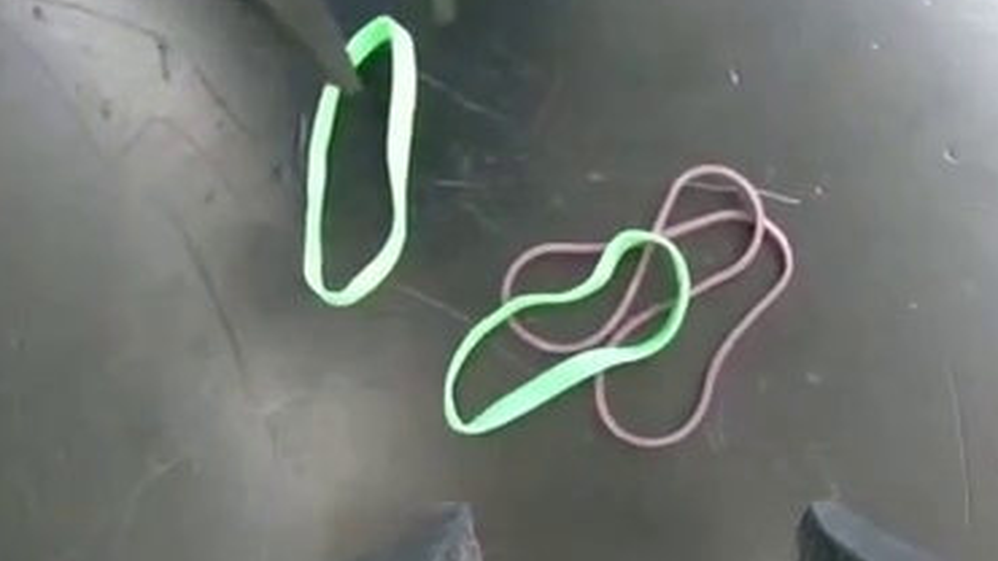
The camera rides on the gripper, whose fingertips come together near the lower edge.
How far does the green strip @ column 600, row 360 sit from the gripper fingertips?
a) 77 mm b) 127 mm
b
